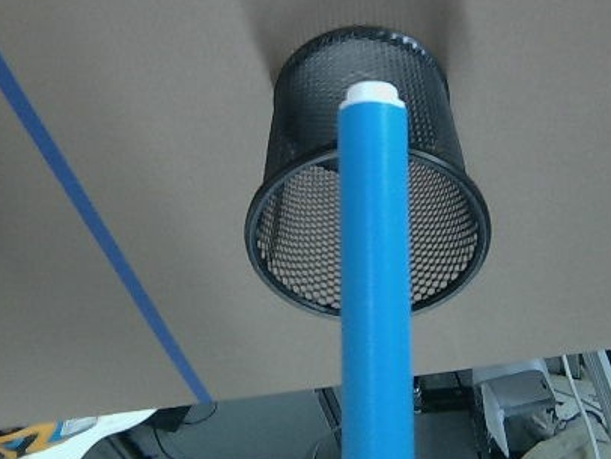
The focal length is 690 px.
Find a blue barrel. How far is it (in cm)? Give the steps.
Location: (372, 119)
Endpoints: (342, 314), (410, 314)
Size in pixels = 410 - 342 = 68 px
Actual size ≈ 1.4 cm
Distance from the camera = focal length × actual size / size in pixels = 690 × 1.4 / 68 = 14.2 cm
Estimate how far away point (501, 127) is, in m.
0.34
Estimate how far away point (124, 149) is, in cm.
36.1
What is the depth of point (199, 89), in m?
0.33
